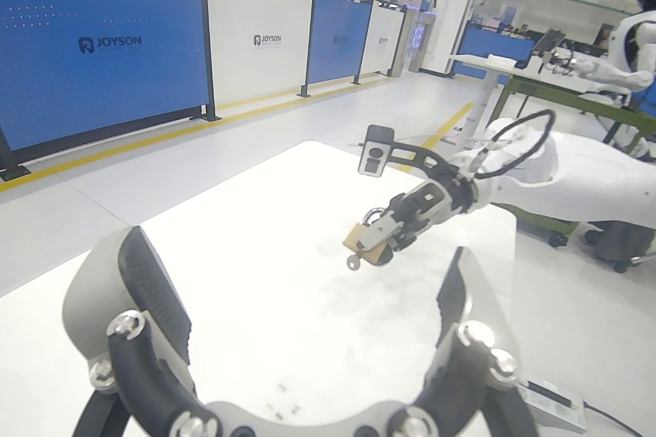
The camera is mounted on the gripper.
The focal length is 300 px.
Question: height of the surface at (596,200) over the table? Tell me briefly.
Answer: Its height is 7.9 in.

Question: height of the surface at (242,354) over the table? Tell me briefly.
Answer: It's 0.0 in up.

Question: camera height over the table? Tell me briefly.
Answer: The camera is at 13.2 in.

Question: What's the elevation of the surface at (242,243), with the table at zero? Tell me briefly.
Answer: Its height is 0.0 in.

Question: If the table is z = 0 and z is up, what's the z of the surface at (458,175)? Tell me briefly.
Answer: Its height is 7.6 in.

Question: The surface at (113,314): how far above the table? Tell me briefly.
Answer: It's 10.4 in up.

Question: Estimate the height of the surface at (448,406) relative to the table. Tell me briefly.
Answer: It's 10.6 in up.

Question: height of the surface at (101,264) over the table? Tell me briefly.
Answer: Its height is 10.6 in.

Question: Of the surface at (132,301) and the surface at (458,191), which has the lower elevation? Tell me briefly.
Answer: It's the surface at (458,191).

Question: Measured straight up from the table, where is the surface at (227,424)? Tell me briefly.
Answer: Its height is 10.3 in.

